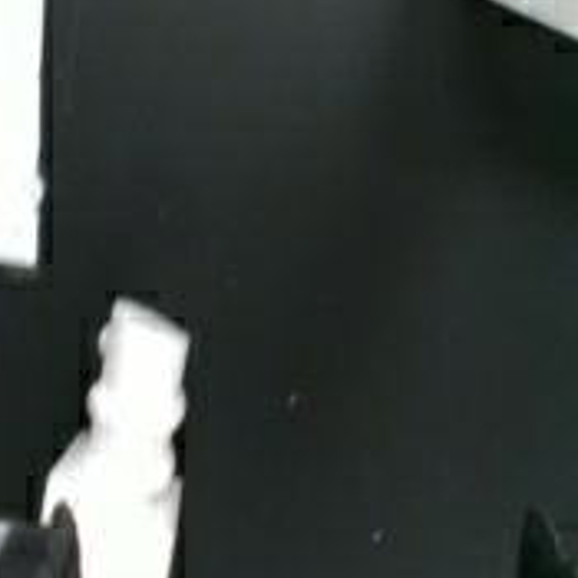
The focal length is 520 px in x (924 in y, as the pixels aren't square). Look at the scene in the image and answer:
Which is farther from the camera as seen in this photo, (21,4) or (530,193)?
(530,193)

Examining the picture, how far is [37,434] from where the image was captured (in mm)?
151

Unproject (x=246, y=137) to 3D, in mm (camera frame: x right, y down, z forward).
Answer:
(-13, -26, 157)

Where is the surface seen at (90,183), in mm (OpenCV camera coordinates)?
(-58, -18, 152)

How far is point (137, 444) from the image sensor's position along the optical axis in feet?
0.44

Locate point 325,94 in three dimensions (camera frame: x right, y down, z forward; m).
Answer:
(0.011, -0.034, 0.160)

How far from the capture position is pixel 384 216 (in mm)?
164

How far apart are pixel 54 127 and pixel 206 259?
4.9 cm

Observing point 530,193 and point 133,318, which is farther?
point 530,193

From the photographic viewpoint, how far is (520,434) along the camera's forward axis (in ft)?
0.56

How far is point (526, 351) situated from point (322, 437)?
68 millimetres

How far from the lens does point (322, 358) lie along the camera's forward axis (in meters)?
0.16

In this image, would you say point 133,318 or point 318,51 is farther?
point 318,51

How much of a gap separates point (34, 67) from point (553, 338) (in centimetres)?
16.6

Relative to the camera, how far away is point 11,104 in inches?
5.84

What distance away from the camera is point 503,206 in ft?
0.55

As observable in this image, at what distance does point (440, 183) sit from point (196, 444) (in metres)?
0.09

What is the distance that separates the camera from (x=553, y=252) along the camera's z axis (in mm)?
171

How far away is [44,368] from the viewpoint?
5.95 inches

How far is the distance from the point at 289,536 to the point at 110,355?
63 millimetres
